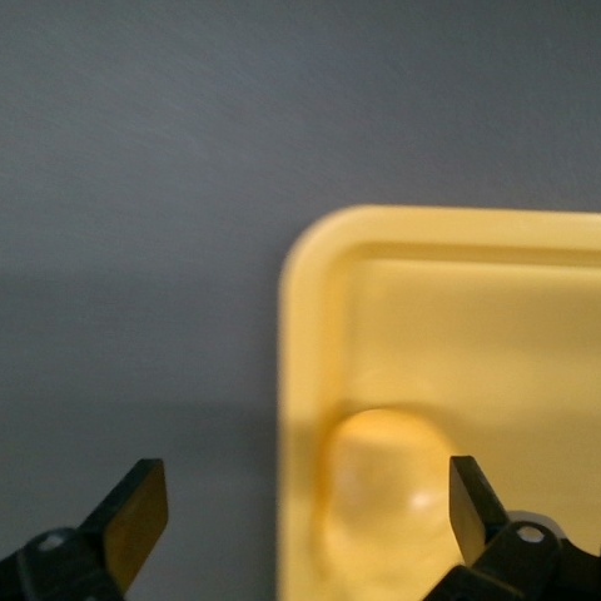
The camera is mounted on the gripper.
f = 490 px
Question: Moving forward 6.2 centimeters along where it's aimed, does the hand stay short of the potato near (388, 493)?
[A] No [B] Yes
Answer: A

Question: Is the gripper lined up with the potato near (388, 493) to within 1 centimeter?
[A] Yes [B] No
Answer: B

